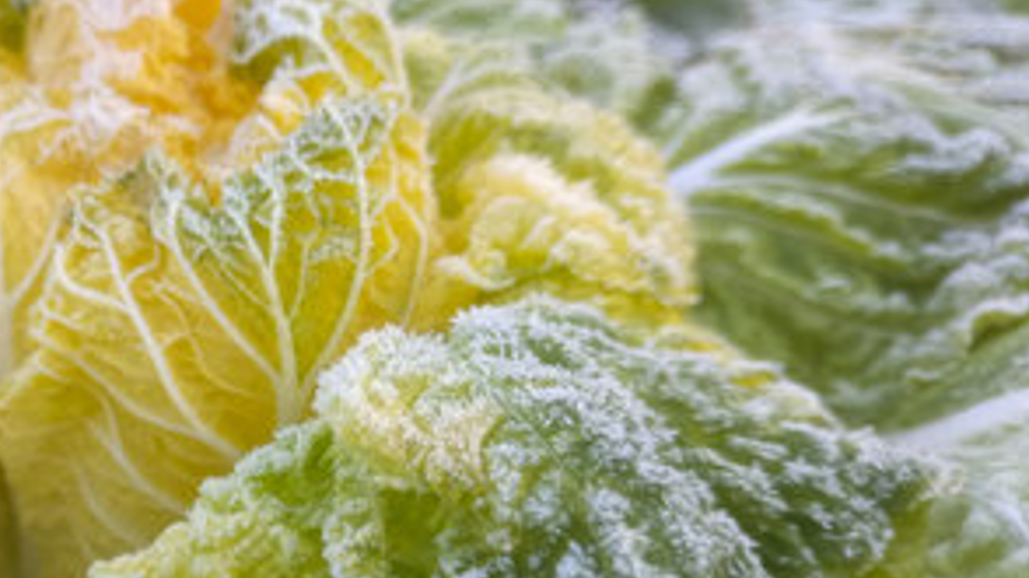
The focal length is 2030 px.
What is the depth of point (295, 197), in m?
0.48
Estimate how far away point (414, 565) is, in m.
0.44
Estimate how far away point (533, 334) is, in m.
0.46
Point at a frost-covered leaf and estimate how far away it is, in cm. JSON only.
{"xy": [526, 495], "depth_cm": 42.7}
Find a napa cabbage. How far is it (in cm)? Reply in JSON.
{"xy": [215, 197], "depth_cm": 50.0}
